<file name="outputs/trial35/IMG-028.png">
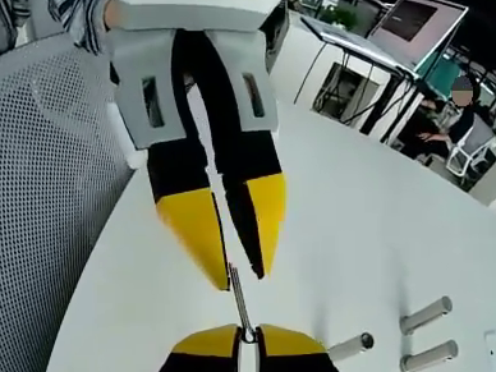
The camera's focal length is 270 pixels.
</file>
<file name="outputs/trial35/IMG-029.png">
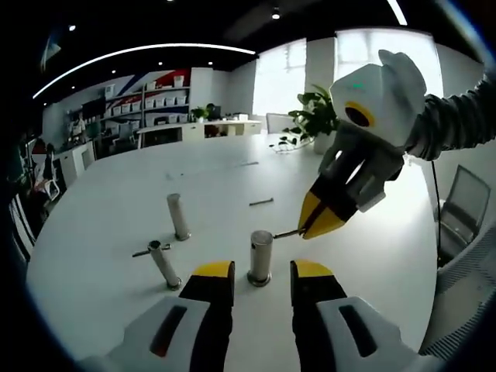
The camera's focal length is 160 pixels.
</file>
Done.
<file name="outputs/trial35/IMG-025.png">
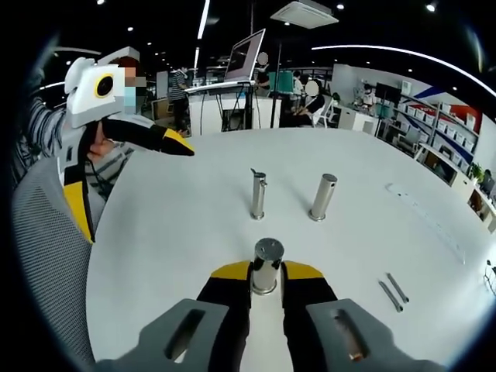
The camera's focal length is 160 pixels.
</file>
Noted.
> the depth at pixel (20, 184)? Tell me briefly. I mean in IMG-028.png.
From the lens, pixel (20, 184) is about 15.6 cm away.
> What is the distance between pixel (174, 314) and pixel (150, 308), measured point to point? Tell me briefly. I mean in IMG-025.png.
The Euclidean distance from pixel (174, 314) to pixel (150, 308) measures 10.6 cm.
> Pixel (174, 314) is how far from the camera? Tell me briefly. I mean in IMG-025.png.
Along the camera's viewing axis, pixel (174, 314) is 4.7 cm out.
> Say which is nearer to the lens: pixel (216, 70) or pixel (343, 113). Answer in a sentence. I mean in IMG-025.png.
Between pixel (216, 70) and pixel (343, 113), the one that comes first in depth is pixel (343, 113).
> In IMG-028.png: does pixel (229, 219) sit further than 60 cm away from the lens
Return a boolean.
false
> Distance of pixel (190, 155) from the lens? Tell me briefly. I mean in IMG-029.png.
The depth of pixel (190, 155) is 60.9 cm.
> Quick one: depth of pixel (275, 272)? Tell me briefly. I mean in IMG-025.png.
Pixel (275, 272) appears at a camera distance of 11.0 cm.
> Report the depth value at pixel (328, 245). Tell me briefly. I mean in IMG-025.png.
Looking through the camera, pixel (328, 245) is about 17.8 cm away.
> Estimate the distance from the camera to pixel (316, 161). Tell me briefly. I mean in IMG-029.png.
The depth of pixel (316, 161) is 61.9 cm.
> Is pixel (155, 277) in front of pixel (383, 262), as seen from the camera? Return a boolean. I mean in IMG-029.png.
true
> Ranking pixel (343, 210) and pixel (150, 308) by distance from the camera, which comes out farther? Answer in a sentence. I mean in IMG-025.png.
Checking pixel (343, 210) against pixel (150, 308), the farther from the camera turns out to be pixel (343, 210).
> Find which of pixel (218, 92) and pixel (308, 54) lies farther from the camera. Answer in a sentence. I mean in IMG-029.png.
Between pixel (218, 92) and pixel (308, 54), the more distant from the lens is pixel (218, 92).
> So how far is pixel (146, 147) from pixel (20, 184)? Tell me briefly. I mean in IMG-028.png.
As the crow flies, pixel (146, 147) to pixel (20, 184) is 14.7 cm.
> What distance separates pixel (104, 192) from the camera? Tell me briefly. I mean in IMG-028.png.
The camera's distance to pixel (104, 192) comes out to 25.6 cm.
